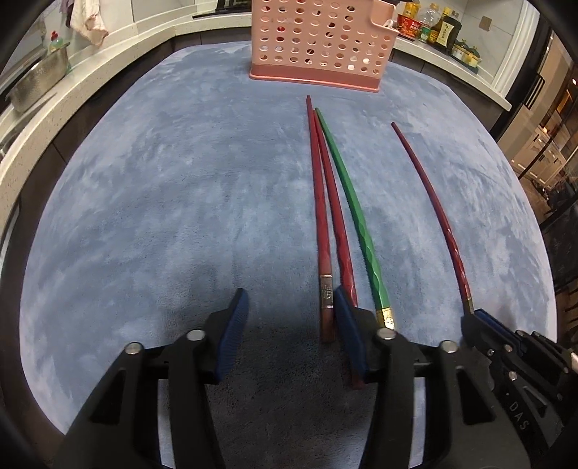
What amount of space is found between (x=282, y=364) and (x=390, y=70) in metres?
0.50

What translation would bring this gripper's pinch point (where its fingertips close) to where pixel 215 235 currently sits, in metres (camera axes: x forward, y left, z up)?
(0.006, 0.047, 0.034)

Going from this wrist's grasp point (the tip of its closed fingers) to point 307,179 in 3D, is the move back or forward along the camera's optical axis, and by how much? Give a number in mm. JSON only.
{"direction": "forward", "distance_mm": 32}

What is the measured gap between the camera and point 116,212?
13.7cm

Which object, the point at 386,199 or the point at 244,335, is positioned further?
the point at 386,199

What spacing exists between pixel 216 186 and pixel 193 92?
0.554 ft

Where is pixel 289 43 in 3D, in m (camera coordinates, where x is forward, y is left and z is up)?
(0.192, 0.001, 0.228)

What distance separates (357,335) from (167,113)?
269mm

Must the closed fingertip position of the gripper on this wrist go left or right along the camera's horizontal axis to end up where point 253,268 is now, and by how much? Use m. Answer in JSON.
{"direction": "left", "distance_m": 0.021}

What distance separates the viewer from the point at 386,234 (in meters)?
0.15

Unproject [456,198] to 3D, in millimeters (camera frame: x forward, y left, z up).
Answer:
(174, -166, 35)

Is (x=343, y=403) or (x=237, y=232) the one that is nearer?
(x=343, y=403)

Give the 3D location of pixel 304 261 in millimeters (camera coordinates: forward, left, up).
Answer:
(134, -9, -16)

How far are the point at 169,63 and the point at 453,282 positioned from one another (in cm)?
52.3

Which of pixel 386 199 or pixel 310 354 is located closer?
pixel 310 354

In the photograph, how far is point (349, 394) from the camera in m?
0.10

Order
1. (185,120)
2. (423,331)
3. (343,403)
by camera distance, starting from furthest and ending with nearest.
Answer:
(185,120)
(423,331)
(343,403)

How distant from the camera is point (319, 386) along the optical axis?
0.10 metres

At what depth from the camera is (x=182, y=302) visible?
115 millimetres

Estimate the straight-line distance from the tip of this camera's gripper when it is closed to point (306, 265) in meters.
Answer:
0.02

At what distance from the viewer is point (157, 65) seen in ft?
0.91

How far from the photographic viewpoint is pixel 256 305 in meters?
0.12

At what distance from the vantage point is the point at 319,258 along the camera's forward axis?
13.4 centimetres

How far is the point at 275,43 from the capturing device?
192mm

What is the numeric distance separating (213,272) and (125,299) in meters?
0.07

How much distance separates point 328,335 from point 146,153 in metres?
0.21

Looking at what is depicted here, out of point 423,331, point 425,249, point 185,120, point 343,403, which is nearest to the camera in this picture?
point 343,403
